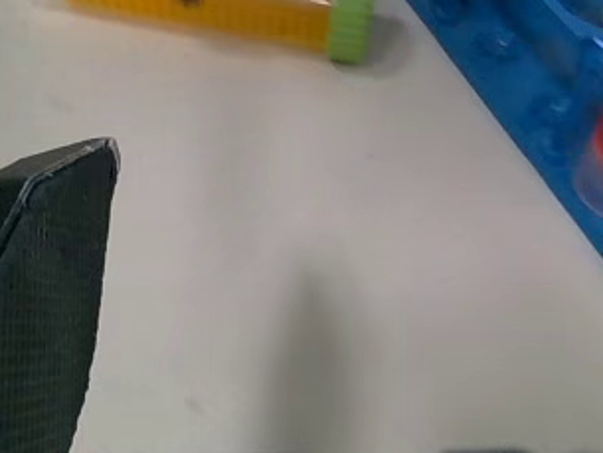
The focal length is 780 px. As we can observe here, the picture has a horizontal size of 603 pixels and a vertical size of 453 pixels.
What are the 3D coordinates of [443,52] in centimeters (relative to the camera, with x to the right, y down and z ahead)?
(4.9, -6.0, 26.5)

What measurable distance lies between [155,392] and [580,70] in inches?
5.40

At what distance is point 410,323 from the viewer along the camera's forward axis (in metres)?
0.19

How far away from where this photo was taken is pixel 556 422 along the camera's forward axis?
0.17 metres

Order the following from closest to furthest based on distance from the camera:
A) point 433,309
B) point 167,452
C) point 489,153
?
point 167,452 < point 433,309 < point 489,153

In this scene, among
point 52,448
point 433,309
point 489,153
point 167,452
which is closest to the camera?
point 52,448

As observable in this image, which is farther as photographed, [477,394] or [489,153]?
[489,153]

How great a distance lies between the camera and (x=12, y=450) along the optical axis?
70 millimetres

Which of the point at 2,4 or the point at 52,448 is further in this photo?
the point at 2,4

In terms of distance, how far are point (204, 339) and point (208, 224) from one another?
0.112 ft

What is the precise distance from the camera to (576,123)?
0.716 feet

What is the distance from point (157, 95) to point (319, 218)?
0.07 m

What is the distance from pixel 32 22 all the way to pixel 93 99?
4.5cm

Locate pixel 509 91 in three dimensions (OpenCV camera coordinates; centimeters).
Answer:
(6.7, -4.3, 24.7)

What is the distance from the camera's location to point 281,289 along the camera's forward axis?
0.626 ft

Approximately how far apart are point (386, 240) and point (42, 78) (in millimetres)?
114

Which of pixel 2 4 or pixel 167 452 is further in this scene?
pixel 2 4

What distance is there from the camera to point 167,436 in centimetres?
16.3

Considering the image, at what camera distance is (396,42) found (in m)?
0.26

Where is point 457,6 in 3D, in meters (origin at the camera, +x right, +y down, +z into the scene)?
(0.055, -0.077, 0.269)

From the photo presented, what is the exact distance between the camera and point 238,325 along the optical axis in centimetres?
18.3

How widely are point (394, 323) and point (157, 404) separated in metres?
0.06

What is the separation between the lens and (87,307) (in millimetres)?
90
